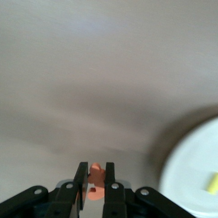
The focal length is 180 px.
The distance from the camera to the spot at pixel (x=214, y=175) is 24.8 cm.
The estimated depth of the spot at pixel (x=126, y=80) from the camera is 20.6 cm.
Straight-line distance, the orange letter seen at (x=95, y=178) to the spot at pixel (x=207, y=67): 17.8 cm.
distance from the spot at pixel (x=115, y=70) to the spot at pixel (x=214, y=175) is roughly 20.4 cm
